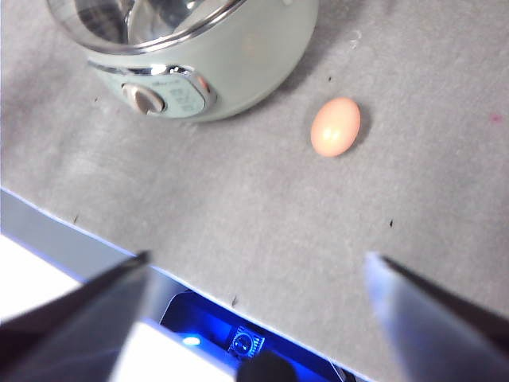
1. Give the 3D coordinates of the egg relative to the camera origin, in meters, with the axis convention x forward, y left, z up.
[0.333, -0.070, 0.061]
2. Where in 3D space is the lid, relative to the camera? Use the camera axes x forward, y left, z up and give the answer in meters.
[0.408, 0.162, 0.184]
